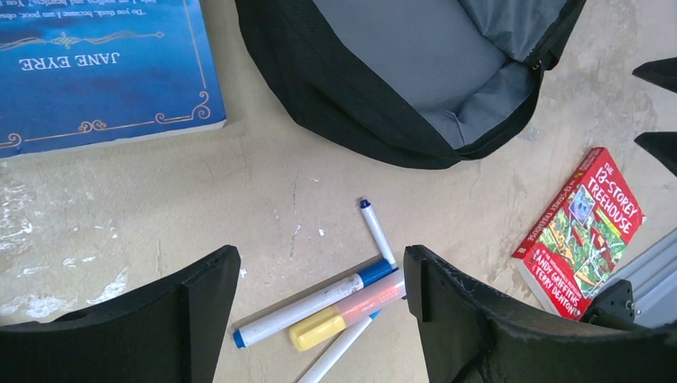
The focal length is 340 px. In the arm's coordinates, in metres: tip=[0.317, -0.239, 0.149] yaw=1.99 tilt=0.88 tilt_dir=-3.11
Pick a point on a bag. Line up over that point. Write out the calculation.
Bag: pixel (405, 76)
Where the gripper would land: (260, 220)
Offset right in the picture ≈ 0.118 m
Offset up in the picture ≈ 0.122 m
Picture right, in the arm's axes = (cos(yaw), sin(yaw)) = (cos(1.99), sin(1.99)) = (-0.407, 0.913)
Picture up, in the arm's axes = (-sin(yaw), cos(yaw)) = (-0.913, -0.407)
Move = offset right × picture right + offset up × picture up = 0.118 × (-0.407, 0.913) + 0.122 × (-0.913, -0.407) = (-0.159, 0.058) m
Target = tip + move = (0.317, -0.239) + (-0.159, 0.058) = (0.158, -0.181) m
Distance to move = √((-0.159)² + 0.058²) = 0.169 m
Lined up before moving (within 0.02 m)? 0.169 ≥ 0.02, so no
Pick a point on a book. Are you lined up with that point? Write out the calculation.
Book: pixel (568, 254)
Where the gripper would land: (260, 220)
Offset right in the picture ≈ 0.367 m
Offset up in the picture ≈ -0.056 m
Picture right, in the arm's axes = (cos(yaw), sin(yaw)) = (cos(1.99), sin(1.99)) = (-0.407, 0.913)
Picture up, in the arm's axes = (-sin(yaw), cos(yaw)) = (-0.913, -0.407)
Move = offset right × picture right + offset up × picture up = 0.367 × (-0.407, 0.913) + (-0.056) × (-0.913, -0.407) = (-0.098, 0.358) m
Target = tip + move = (0.317, -0.239) + (-0.098, 0.358) = (0.219, 0.119) m
Distance to move = √((-0.098)² + 0.358²) = 0.371 m
Lined up (within 0.02 m)? 0.371 ≥ 0.02, so no
